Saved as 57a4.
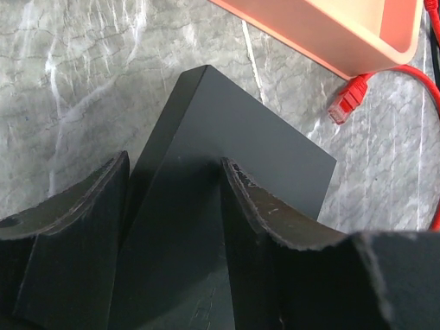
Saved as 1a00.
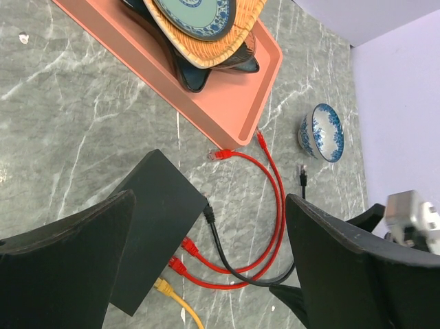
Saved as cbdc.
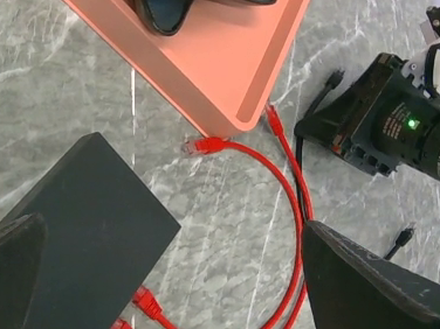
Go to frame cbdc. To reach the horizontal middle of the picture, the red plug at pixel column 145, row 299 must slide right.
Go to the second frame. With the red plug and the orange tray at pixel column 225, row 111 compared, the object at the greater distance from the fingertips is the orange tray.
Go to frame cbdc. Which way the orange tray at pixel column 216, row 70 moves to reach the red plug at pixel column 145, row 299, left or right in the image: left.
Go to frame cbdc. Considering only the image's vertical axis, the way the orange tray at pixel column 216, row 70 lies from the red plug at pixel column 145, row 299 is up.
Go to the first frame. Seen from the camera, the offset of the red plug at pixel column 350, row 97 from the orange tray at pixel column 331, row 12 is 28 mm to the right, 40 mm down and 37 mm forward.
